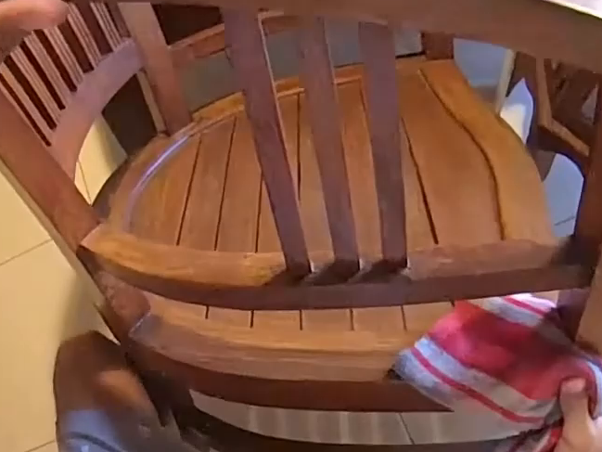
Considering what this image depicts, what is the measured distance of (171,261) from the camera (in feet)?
1.235

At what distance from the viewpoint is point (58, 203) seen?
1.291 feet

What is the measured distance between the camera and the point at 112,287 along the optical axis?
1.506 ft

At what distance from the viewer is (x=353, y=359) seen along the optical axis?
418 millimetres

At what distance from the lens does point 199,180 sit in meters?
0.644

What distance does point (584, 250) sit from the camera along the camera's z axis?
12.61 inches

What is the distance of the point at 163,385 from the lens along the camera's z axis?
575 millimetres

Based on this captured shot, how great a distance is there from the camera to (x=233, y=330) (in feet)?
1.537
